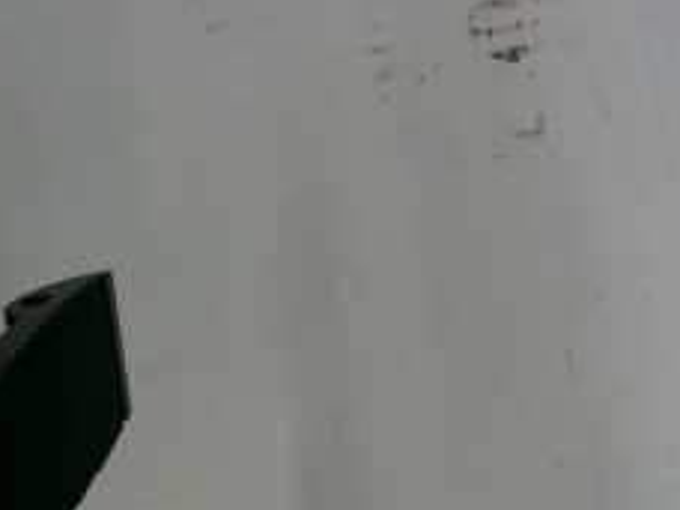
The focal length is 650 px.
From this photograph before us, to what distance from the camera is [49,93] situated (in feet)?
0.800

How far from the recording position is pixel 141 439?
0.240 metres

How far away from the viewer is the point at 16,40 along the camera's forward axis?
0.243 m

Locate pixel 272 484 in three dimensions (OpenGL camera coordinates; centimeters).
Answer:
(-2.5, -8.6, -24.4)

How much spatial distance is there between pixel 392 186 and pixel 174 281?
9.1 centimetres

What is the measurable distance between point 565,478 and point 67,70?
25.0 cm

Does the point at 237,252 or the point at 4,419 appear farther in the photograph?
the point at 237,252

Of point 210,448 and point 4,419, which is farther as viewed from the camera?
point 210,448

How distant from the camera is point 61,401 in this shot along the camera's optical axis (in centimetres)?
8.2

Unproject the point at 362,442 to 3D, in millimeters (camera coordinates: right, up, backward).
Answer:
(9, -72, -249)

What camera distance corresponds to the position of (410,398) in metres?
0.252

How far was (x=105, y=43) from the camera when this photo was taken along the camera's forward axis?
247mm

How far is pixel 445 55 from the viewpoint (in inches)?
10.30

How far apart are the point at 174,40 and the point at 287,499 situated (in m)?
0.180

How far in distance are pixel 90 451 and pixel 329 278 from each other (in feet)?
0.543

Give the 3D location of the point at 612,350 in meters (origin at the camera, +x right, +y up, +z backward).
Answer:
(0.112, -0.039, -0.262)

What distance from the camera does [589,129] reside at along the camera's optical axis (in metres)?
0.267

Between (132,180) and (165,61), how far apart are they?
4.8 cm

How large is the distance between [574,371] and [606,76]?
4.90 inches

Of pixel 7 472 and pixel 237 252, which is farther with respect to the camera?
pixel 237 252

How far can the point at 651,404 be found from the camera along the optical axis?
0.263 meters
